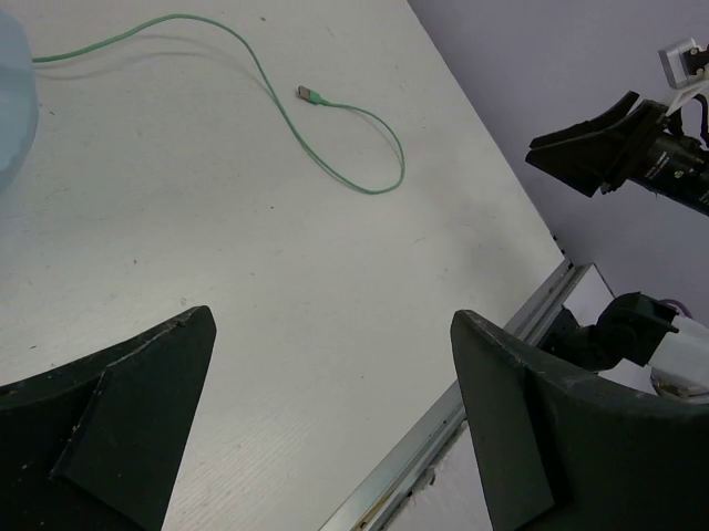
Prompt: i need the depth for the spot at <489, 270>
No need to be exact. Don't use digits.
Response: Six hundred five millimetres.

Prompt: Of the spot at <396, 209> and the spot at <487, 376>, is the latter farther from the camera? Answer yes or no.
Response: No.

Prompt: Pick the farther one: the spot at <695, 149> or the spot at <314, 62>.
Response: The spot at <314, 62>.

